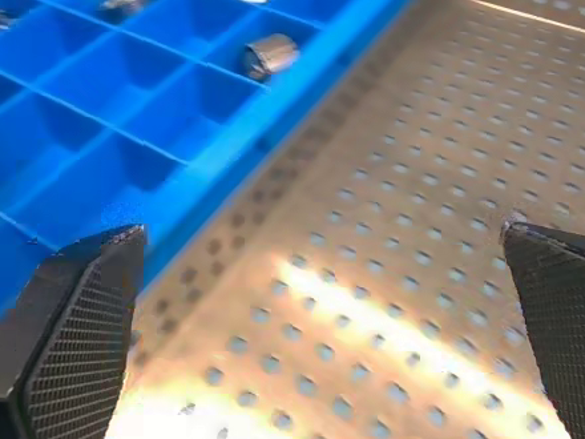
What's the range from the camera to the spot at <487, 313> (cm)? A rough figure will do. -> Roughly 23 centimetres
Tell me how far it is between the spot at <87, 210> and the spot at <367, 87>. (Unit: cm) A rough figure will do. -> Roughly 18 centimetres
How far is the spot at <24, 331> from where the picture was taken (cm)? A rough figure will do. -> Roughly 6 centimetres
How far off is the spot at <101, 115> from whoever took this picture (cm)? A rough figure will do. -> Roughly 28 centimetres
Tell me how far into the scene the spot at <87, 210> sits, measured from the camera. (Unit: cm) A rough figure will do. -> Roughly 24 centimetres
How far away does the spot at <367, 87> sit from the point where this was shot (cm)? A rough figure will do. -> Roughly 31 centimetres
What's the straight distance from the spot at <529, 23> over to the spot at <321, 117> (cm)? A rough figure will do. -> Roughly 19 centimetres
